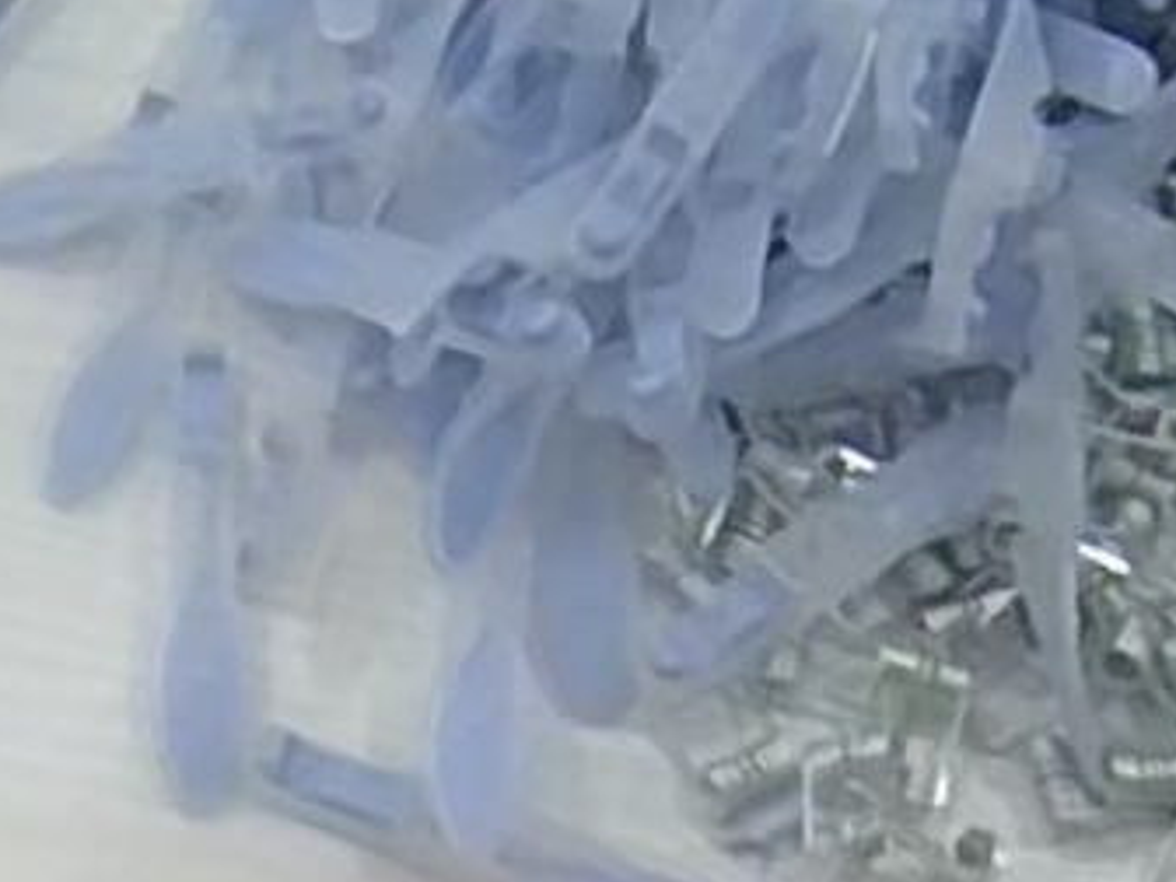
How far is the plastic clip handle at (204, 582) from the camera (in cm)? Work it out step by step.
Edges: (204, 351), (204, 815)
Actual span ~ 7.1 cm
Span in the image = 815 - 351 = 464 px
Focal length ~ 2370 px
Distance = focal length * actual span / span in the image = 2370 * 7.1 / 464 = 36.3 cm
